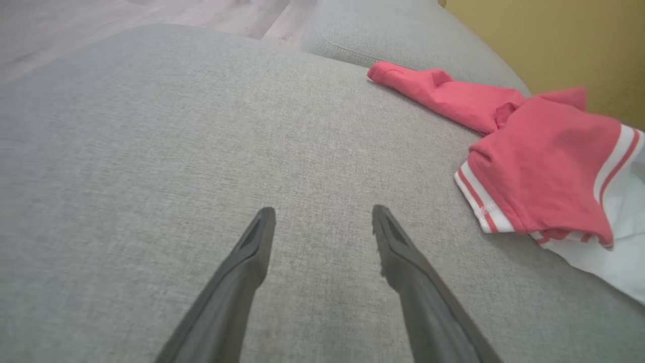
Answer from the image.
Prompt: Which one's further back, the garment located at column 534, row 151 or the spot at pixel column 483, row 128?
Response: spot at pixel column 483, row 128

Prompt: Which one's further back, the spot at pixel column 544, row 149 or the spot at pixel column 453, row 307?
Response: spot at pixel column 544, row 149

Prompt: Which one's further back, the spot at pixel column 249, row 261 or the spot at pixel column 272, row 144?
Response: spot at pixel column 272, row 144

